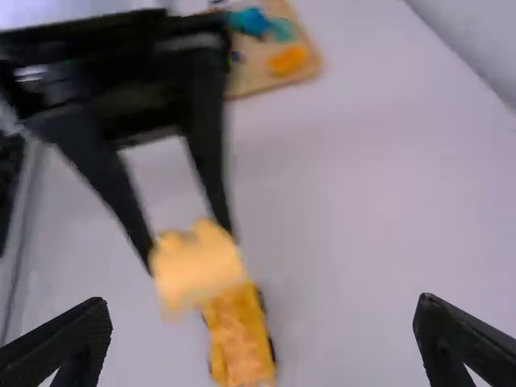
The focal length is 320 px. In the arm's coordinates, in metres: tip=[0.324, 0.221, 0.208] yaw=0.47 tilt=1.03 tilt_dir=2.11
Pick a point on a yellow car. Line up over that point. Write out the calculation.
Yellow car: at (243, 358)
Spot straight below the gripper: (293, 371)
Gap right in the picture ≈ -0.042 m
Gap up in the picture ≈ 0.009 m
Picture right, in the arm's axes = (cos(yaw), sin(yaw)) = (cos(0.47), sin(0.47)) = (0.892, 0.453)
Picture up, in the arm's axes = (-sin(yaw), cos(yaw)) = (-0.453, 0.892)
Move = gap right * picture right + gap up * picture up = -0.042 * (0.892, 0.453) + 0.009 * (-0.453, 0.892) = (-0.042, -0.011) m
New position = tip + move = (0.324, 0.221) + (-0.042, -0.011) = (0.282, 0.210) m
Length of the move = sqrt((-0.042)^2 + (-0.011)^2) = 0.043 m
Lined up already (within 0.02 m)? 0.043 >= 0.02, so no
